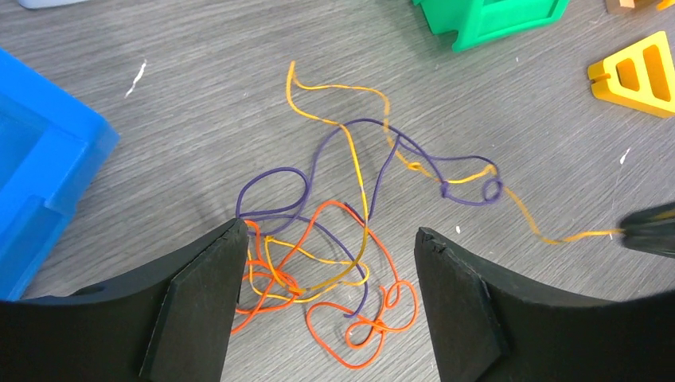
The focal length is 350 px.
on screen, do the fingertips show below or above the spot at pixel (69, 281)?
Above
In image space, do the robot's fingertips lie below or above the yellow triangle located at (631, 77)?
Below
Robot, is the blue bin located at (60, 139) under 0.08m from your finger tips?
Nope
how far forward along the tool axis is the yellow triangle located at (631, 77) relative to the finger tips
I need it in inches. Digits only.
9.4
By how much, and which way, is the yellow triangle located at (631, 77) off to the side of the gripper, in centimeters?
right by 31.4
